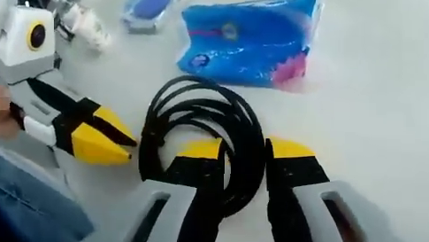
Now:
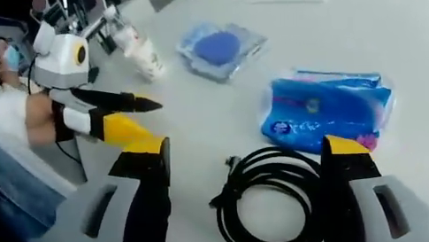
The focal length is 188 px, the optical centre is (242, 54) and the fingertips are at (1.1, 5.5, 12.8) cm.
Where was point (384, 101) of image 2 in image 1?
[310, 11]
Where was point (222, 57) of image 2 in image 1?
[155, 9]
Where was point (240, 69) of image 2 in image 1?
[166, 15]
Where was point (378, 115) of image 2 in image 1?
[305, 30]
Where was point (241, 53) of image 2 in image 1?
[171, 1]
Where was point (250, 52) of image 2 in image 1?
out of view
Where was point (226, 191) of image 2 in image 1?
[145, 137]
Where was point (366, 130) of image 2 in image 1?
[295, 50]
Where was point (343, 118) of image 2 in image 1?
[265, 39]
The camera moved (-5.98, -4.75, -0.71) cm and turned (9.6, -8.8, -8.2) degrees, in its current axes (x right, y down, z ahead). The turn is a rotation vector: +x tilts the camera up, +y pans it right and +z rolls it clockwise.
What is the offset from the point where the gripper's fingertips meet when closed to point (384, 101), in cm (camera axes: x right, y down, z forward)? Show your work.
In image 1: (310, 11)
Lens distortion: too large to triangulate
Depth ≈ 13.9 cm
Right of the camera ≈ 13.8 cm
Down from the camera ≈ 4.6 cm
From the fingertips = (right, down, depth) - fingertips = (13.8, 4.6, 13.9) - (1.1, 5.5, 12.8) = (12.7, -0.9, 1.1) cm
If I closed now, would that point be between the fingertips? no
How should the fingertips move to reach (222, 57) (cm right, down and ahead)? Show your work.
In image 1: (155, 9)
Lens distortion: too large to triangulate
Depth ≈ 33.0 cm
Right of the camera = (x - centre x) × depth / focal length = (222 - 242) × 33.0 / 188 = -3.5 cm
Down from the camera = (y - centre y) × depth / focal length = (57 - 54) × 33.0 / 188 = 0.5 cm
From the fingertips = (right, down, depth) - fingertips = (-3.5, 0.5, 33.0) - (1.1, 5.5, 12.8) = (-4.6, -5.0, 20.2) cm
If I closed now, would that point be between the fingertips? no
